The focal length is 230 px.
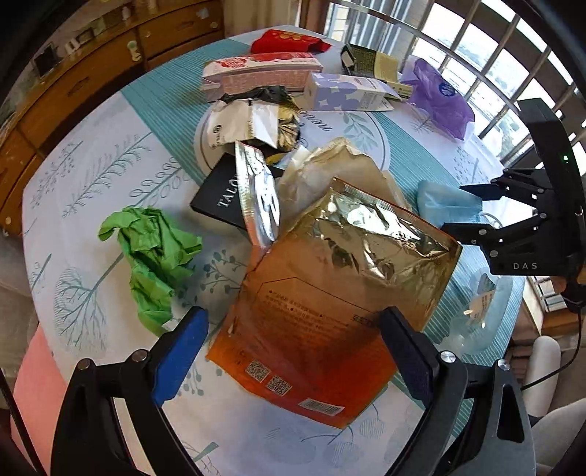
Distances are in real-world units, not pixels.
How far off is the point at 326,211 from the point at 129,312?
15.5 cm

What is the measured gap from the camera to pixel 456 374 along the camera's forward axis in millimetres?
53

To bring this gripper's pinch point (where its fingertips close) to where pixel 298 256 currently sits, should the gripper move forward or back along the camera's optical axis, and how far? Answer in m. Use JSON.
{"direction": "back", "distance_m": 0.020}

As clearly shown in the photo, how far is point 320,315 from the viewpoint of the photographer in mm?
108

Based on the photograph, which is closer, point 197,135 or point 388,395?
point 388,395

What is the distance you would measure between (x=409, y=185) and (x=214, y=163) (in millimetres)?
179

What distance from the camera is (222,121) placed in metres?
0.150

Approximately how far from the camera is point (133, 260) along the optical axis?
110 millimetres

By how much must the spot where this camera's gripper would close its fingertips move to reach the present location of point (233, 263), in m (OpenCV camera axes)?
(-0.040, -0.024, 0.021)

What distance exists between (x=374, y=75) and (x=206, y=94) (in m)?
0.221

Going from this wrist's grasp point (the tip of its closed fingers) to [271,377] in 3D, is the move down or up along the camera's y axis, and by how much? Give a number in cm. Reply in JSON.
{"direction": "down", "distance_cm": 4.3}

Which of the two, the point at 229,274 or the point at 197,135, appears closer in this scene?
the point at 229,274

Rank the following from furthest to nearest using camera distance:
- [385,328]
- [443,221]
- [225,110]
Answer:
[443,221] → [225,110] → [385,328]

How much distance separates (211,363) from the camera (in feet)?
0.422

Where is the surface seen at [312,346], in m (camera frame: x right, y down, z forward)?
(0.011, 0.052, 0.110)

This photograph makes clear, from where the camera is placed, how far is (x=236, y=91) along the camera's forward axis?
194 millimetres

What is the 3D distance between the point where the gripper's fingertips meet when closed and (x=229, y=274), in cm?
4.9

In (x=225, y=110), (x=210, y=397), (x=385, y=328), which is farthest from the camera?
(x=225, y=110)

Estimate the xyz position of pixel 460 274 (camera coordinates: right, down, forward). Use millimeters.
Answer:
(158, 25, 167)

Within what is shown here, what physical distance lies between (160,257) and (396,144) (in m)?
0.240

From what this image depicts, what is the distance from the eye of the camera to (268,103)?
144 mm

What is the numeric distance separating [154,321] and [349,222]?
0.123 metres

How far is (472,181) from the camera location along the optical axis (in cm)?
20.9

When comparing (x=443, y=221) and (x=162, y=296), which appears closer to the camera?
(x=162, y=296)

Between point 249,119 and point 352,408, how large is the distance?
207 mm

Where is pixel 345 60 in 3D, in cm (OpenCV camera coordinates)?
(7.9, -28.1, 24.4)

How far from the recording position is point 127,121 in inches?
7.38
